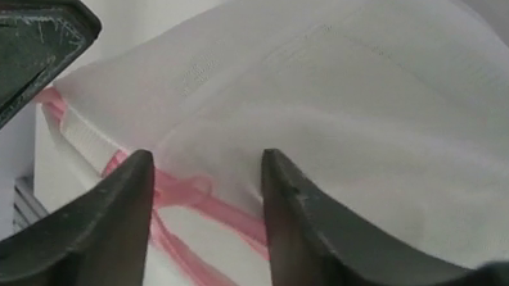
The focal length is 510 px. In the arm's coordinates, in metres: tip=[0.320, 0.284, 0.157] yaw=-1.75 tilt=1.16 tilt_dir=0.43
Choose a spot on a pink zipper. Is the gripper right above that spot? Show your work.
Pink zipper: pixel (181, 195)
Where the gripper would land: (207, 158)
Offset right in the image ~ 0.004 m
Offset up in the image ~ -0.008 m
Image right, in the arm's axes = (cos(yaw), sin(yaw)) = (cos(-1.75), sin(-1.75)) = (-0.178, -0.984)
Image up, in the arm's axes = (-sin(yaw), cos(yaw)) = (0.984, -0.178)
Move = offset right * image right + offset up * image up = 0.004 * (-0.178, -0.984) + (-0.008) * (0.984, -0.178) = (-0.009, -0.003) m
Target = tip + move = (0.320, 0.284) + (-0.009, -0.003) = (0.311, 0.281) m
Distance to move = sqrt((-0.009)**2 + (-0.003)**2) = 0.009 m
Lined up (within 0.02 m)? 0.009 < 0.02, so yes
